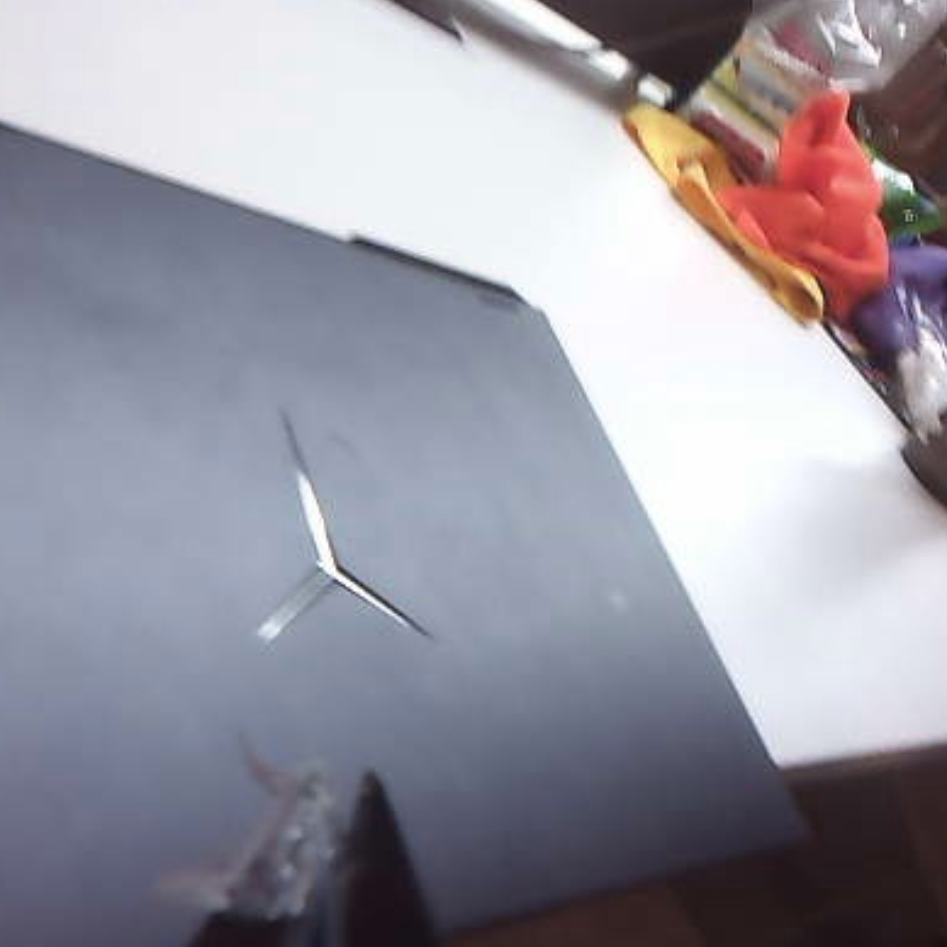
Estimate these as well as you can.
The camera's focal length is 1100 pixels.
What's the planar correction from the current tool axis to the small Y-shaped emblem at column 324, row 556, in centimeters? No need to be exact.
3 cm left / 11 cm down.

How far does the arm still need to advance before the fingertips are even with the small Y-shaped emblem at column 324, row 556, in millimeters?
174 mm.

